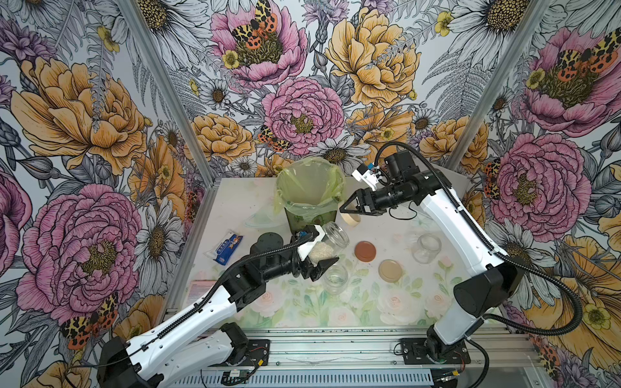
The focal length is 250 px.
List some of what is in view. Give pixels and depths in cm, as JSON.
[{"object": "green plastic bin liner", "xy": [311, 188], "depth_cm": 93.8}, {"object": "blue snack packet", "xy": [223, 250], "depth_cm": 95.1}]
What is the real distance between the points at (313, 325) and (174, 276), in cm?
57.5
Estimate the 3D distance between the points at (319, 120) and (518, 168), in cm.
73.3
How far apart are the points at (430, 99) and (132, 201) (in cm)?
110.6
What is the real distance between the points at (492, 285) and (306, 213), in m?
0.511
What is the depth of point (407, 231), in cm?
103.5
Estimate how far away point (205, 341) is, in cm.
59.5
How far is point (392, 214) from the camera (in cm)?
66.0
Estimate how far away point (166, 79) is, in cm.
87.6
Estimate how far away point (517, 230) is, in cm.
82.7
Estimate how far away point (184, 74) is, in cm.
88.5
